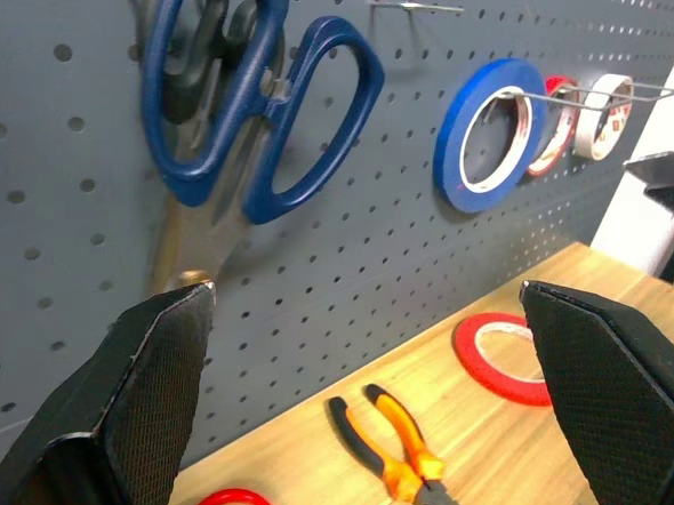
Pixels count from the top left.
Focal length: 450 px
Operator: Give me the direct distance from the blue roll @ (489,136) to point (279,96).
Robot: approximately 252 millimeters
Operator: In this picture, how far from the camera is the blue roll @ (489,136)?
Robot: approximately 355 millimeters
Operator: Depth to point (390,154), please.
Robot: approximately 289 millimeters
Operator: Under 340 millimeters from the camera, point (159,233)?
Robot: yes
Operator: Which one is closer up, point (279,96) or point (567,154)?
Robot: point (279,96)
